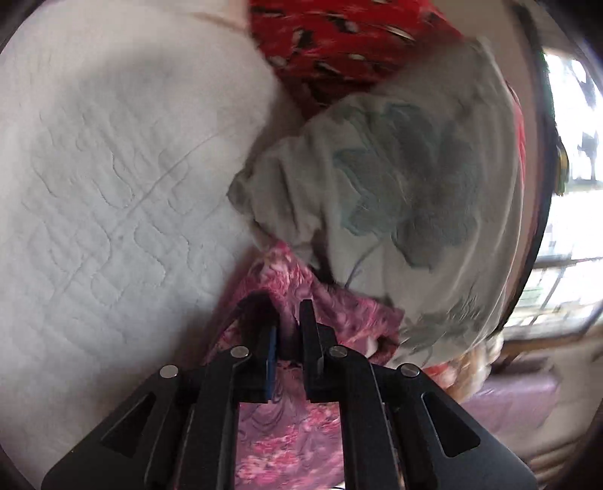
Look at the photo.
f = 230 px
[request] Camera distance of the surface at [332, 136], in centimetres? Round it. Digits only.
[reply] 15
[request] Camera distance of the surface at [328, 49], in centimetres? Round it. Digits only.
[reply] 18
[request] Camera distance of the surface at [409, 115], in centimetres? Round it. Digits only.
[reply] 14
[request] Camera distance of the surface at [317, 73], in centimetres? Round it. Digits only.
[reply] 21
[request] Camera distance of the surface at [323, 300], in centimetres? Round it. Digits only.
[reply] 19
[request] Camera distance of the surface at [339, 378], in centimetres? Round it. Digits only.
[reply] 7
